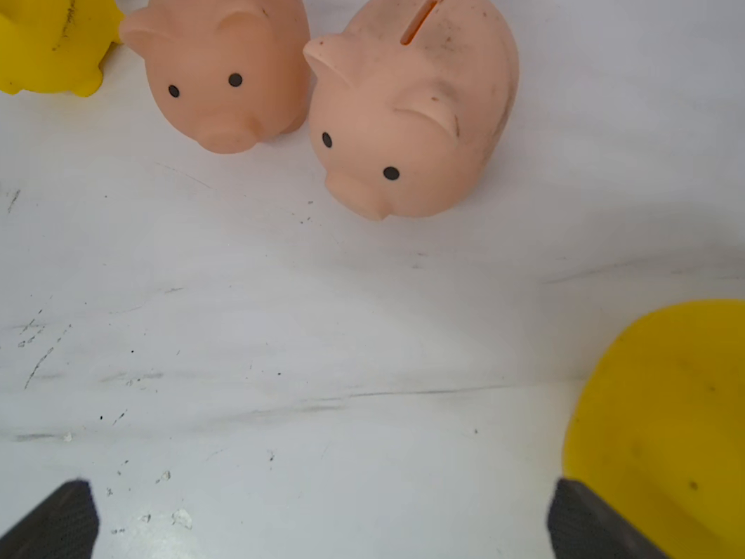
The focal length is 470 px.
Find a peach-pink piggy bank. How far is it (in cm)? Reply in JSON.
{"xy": [420, 67], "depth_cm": 20.5}
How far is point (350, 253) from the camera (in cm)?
29.5
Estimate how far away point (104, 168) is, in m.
0.36
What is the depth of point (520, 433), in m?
0.24
